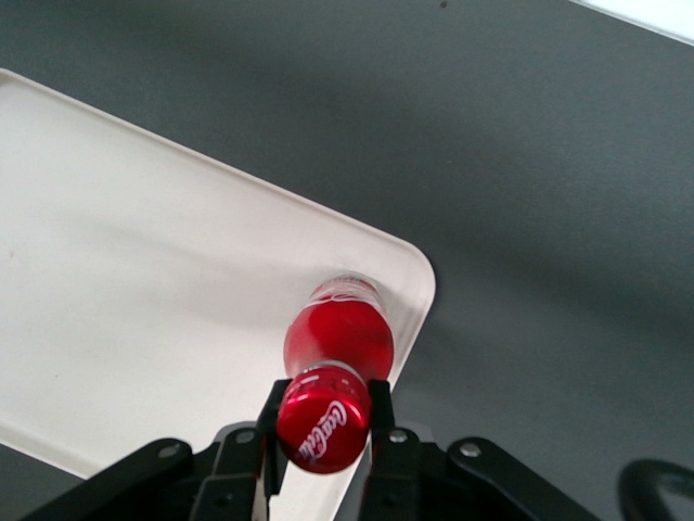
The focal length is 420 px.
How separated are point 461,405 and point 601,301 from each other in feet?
0.429

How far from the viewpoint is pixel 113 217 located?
1.036ft

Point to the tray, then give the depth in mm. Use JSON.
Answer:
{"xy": [130, 272], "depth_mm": 319}

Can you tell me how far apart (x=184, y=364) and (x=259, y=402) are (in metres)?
0.065

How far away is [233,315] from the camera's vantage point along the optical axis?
0.318 metres

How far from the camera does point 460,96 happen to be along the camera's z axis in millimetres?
301

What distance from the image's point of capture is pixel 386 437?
0.109 meters

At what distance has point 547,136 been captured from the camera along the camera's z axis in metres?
0.302

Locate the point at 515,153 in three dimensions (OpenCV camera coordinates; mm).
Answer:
(119, -78, 303)

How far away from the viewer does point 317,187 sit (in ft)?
1.017

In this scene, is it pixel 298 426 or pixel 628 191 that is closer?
pixel 298 426

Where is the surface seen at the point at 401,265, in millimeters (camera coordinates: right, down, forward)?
(37, 3, 311)

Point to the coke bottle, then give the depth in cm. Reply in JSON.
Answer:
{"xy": [337, 342], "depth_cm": 17.2}

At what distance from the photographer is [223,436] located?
11.0cm

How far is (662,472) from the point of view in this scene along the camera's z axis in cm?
31.9

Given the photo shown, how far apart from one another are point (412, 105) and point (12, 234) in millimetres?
321

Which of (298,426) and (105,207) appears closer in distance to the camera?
(298,426)

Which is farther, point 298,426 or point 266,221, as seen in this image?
point 266,221

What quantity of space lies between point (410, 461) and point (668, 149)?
1.058ft
